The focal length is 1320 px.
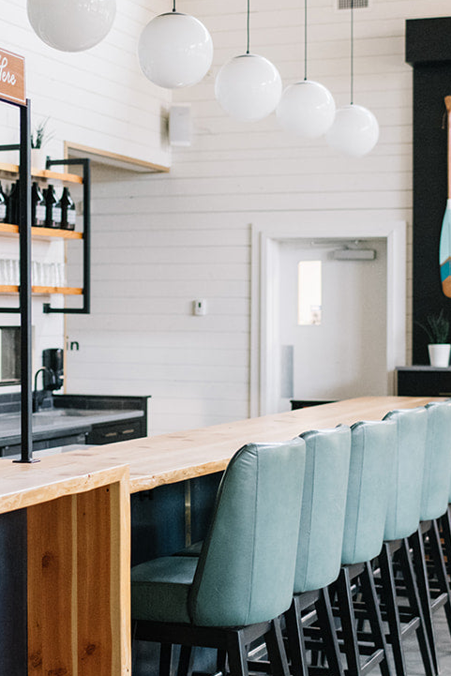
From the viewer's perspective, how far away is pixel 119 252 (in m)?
9.53

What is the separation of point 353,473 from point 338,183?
5114 mm

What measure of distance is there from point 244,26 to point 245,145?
2.65 ft

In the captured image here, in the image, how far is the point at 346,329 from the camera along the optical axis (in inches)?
361

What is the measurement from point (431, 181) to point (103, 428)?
300cm

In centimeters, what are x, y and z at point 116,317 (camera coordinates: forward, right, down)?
(950, -78, -15)

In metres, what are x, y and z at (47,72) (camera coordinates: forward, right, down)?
(7.63, -1.03, -1.53)

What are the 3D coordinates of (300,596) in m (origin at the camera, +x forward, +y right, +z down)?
(3.68, 0.21, 0.72)

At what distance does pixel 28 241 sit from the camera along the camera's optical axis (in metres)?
3.40

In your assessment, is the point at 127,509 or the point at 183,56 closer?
the point at 127,509

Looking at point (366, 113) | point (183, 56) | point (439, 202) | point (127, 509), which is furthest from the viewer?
point (439, 202)

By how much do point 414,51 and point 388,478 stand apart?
4.89 meters

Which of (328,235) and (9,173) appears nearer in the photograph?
(9,173)

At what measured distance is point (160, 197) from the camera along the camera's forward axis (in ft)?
30.9

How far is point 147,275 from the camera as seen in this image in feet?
31.0

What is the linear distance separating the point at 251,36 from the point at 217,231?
1.36 metres

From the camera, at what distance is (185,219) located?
9358mm

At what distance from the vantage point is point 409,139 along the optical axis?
28.8 ft

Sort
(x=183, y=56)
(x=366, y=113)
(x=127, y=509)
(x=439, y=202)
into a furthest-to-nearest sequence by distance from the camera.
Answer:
1. (x=439, y=202)
2. (x=366, y=113)
3. (x=183, y=56)
4. (x=127, y=509)

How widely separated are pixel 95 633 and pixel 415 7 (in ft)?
21.2

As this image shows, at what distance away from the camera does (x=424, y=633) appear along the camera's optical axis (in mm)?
5009

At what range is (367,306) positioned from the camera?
9.12m

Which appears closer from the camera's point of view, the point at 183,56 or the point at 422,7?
the point at 183,56
